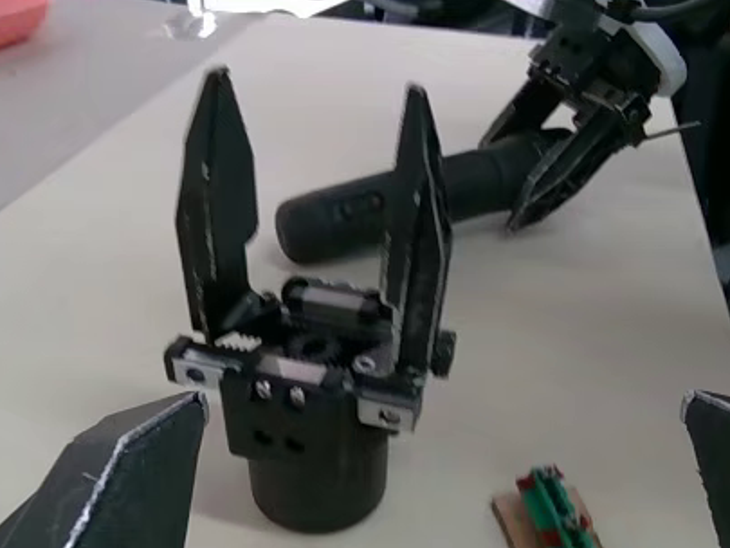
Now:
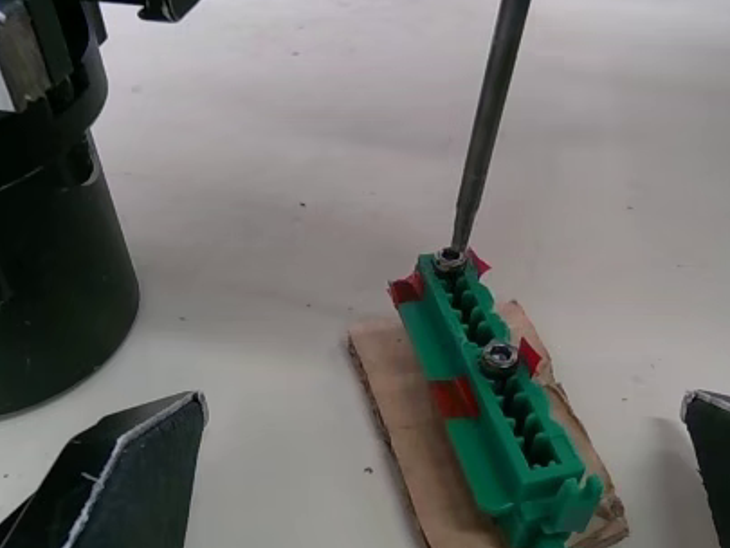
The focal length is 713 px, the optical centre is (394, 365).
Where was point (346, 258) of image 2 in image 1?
[486, 456]
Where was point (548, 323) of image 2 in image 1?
[591, 499]
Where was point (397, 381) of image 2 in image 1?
[518, 525]
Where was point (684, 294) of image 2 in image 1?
[660, 487]
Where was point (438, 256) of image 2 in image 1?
[542, 470]
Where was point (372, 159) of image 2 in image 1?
[493, 394]
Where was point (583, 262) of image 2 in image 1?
[609, 465]
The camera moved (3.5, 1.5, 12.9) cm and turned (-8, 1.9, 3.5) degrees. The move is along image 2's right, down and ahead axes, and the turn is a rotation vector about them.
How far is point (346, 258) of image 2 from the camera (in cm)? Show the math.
Same point in image 1: (486, 456)
Lens distortion: small
Without the rotation = (486, 456) rotated by (8, -1.9, -3.5) degrees = (464, 351)
Shift in x = 464 - 346 = 118 px
Pixels from centre = 464 - 394 = 70 px
Depth = (focal length * move right - pixels from centre * move ahead) / shift = (713 * 3.5 - 70 * 12.9) / 118 = (2495.5 - 903) / 118 = 1592.5 / 118 = 13.5 cm
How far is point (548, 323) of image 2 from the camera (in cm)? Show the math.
Same point in image 1: (591, 499)
Lens distortion: small
Without the rotation = (591, 499) rotated by (8, -1.9, -3.5) degrees = (568, 386)
Shift in y = 386 - 323 = 63 px
Pixels from centre = 386 - 365 = 21 px
Depth = (focal length * move down - pixels from centre * move ahead) / shift = (713 * 1.5 - 21 * 12.9) / 63 = (1069.5 - 270.9) / 63 = 798.6 / 63 = 12.7 cm
